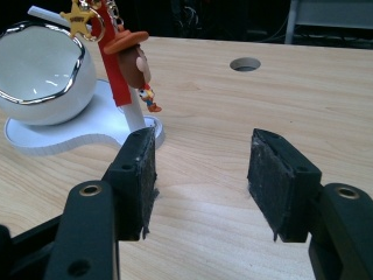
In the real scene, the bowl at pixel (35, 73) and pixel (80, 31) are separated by 20.7 centimeters, point to point.
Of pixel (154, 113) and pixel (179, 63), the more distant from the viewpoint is pixel (179, 63).
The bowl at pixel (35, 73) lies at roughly 35.7 centimeters from the camera.
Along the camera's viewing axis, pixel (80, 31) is 19.8 centimeters out.
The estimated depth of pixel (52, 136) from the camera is 32.4 centimeters.
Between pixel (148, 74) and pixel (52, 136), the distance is 19.0 centimeters.
